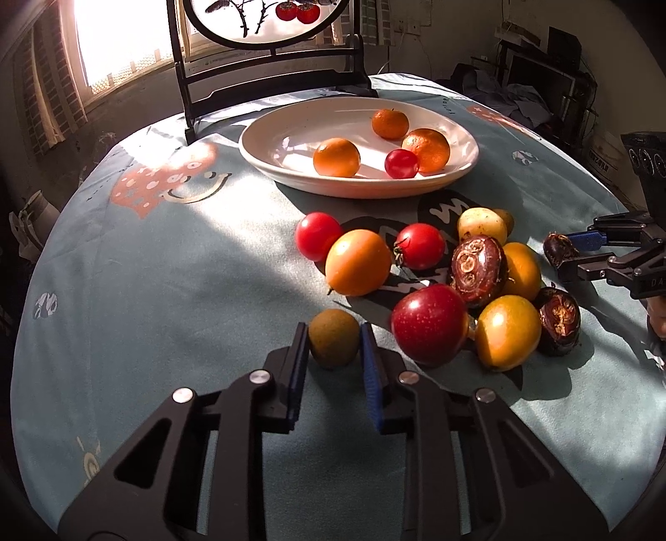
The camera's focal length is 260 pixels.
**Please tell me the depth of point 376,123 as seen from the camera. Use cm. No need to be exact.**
Around 26 centimeters.

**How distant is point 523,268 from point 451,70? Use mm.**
1532 millimeters or so.

